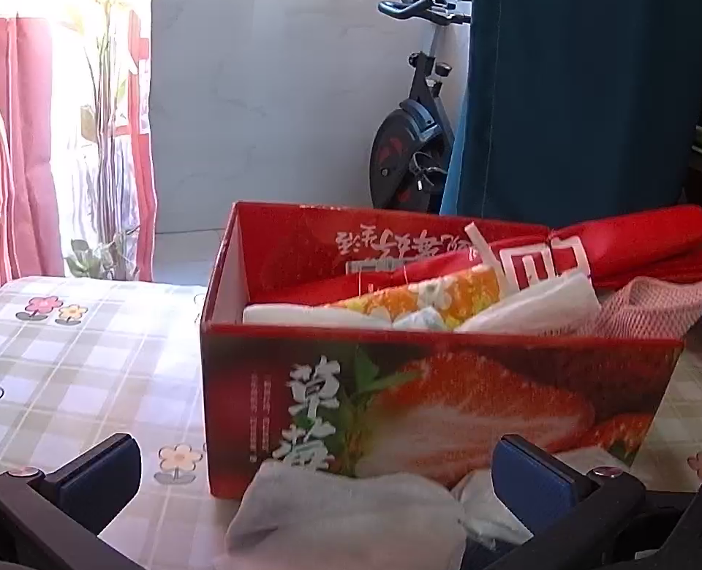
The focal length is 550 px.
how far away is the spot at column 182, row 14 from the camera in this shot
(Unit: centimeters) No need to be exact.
171
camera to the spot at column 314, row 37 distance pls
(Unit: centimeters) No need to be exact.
190
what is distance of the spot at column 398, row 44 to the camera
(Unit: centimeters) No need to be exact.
198
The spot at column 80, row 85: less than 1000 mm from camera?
Yes.
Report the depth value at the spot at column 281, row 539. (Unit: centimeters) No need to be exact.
25
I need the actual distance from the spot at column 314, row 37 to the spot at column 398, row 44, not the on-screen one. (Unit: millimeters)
332
